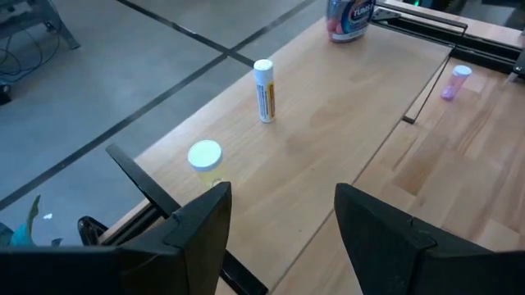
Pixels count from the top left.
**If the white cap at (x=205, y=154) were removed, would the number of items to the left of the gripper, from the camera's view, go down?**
yes

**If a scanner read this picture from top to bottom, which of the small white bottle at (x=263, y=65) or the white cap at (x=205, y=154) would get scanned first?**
the small white bottle

